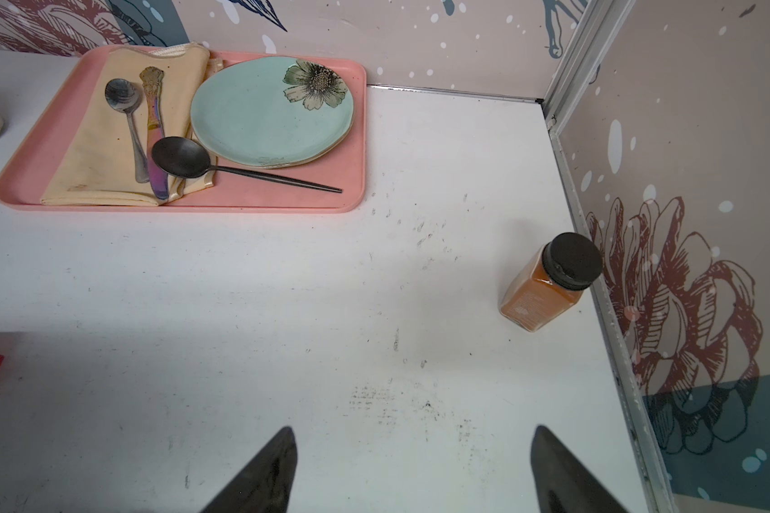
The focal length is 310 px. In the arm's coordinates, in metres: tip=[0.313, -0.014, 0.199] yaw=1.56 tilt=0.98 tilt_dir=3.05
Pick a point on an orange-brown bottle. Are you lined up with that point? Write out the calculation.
Orange-brown bottle: pixel (560, 272)
Where the gripper would land if lowered vertically: (391, 449)
Offset right in the picture ≈ 0.120 m
Offset up in the picture ≈ 0.110 m
Picture right, in the arm's axes = (cos(yaw), sin(yaw)) = (cos(1.56), sin(1.56)) = (0.011, 1.000)
Picture up, in the arm's axes = (-sin(yaw), cos(yaw)) = (-1.000, 0.011)
Move = offset right * picture right + offset up * picture up = 0.120 * (0.011, 1.000) + 0.110 * (-1.000, 0.011) = (-0.109, 0.121) m
Goal = tip + move = (0.313, -0.014) + (-0.109, 0.121) = (0.204, 0.107) m
Distance to move = sqrt((-0.109)^2 + 0.121^2) = 0.163 m
Lined up (within 0.02 m)? 0.163 >= 0.02, so no
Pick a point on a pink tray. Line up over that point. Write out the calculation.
Pink tray: pixel (237, 193)
Where the gripper would land if lowered vertically: (391, 449)
Offset right in the picture ≈ -0.190 m
Offset up in the picture ≈ 0.241 m
Picture right, in the arm's axes = (cos(yaw), sin(yaw)) = (cos(1.56), sin(1.56)) = (0.011, 1.000)
Picture up, in the arm's axes = (-sin(yaw), cos(yaw)) = (-1.000, 0.011)
Move = offset right * picture right + offset up * picture up = -0.190 * (0.011, 1.000) + 0.241 * (-1.000, 0.011) = (-0.243, -0.187) m
Goal = tip + move = (0.313, -0.014) + (-0.243, -0.187) = (0.070, -0.201) m
Distance to move = sqrt((-0.243)^2 + (-0.187)^2) = 0.307 m
Lined up already (within 0.02 m)? 0.307 >= 0.02, so no
